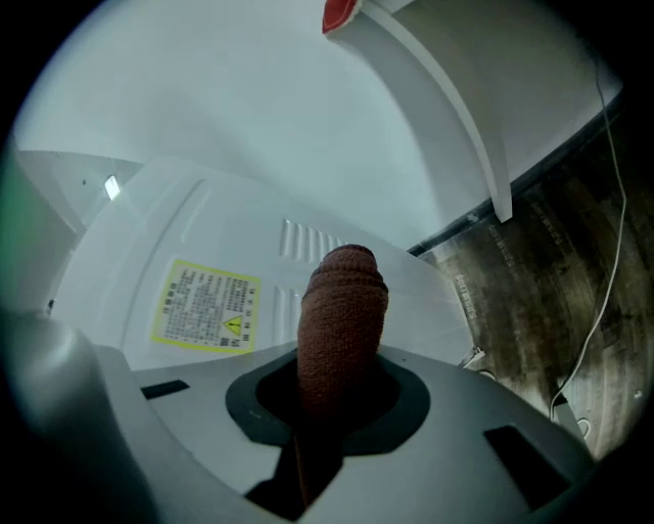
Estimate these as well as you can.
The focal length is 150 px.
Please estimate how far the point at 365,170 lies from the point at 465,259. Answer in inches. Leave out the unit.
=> 20.9
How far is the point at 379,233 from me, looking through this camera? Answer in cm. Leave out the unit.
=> 52.5
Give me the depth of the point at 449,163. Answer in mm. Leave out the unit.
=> 284
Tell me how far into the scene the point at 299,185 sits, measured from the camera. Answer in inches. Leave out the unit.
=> 13.8
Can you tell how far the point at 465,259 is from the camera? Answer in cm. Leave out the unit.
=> 50.0
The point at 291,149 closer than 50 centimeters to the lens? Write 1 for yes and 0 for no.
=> 1
